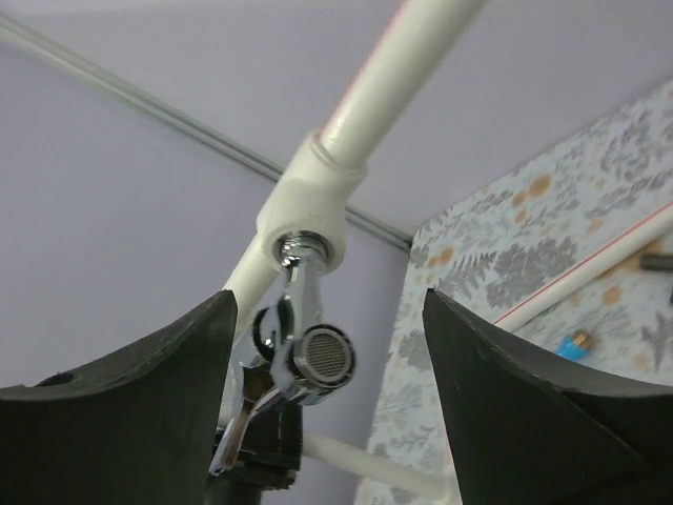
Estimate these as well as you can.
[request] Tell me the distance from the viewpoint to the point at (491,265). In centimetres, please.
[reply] Approximately 65.7 centimetres
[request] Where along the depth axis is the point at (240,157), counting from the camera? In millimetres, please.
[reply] Approximately 859 millimetres
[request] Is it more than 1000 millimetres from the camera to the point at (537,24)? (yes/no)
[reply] No
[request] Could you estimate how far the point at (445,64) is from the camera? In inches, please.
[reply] Approximately 23.1 inches
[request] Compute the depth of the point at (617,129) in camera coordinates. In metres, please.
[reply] Approximately 0.549 metres
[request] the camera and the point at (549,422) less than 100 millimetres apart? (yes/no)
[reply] Yes
